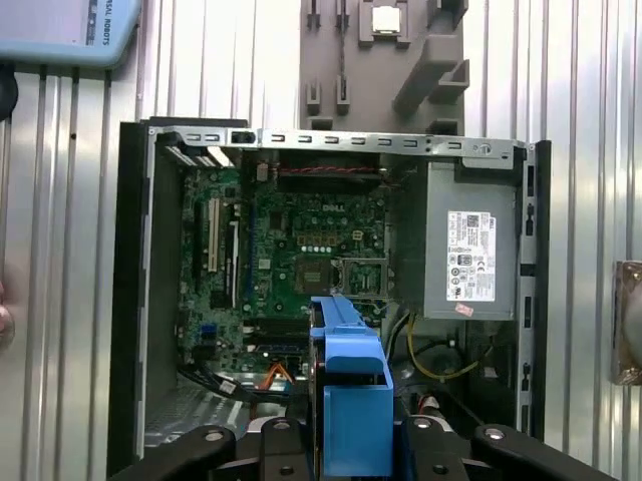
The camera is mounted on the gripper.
What's the distance to the blue carrier at [351, 392] from the camera position (inches)? Tell me briefly. 4.8 inches, roughly.
what is distance of the point at [205, 297] to the camera
Give it in inches. Answer in a sentence. I'd estimate 18.9 inches.
Camera distance of the point at [543, 373] (inches)? Tell me briefly. Depth: 13.1 inches.
What's the range from the camera to the point at [335, 23] (inches)? Tell me briefly. About 19.8 inches.
Depth of the point at [21, 424] from the viewer (inches)? Tell me briefly. Depth: 19.2 inches.
Roughly how far is the point at [543, 373] from the blue carrier at [351, 392] in the actual scene (inches)? Answer in a sentence. I get 11.2 inches.
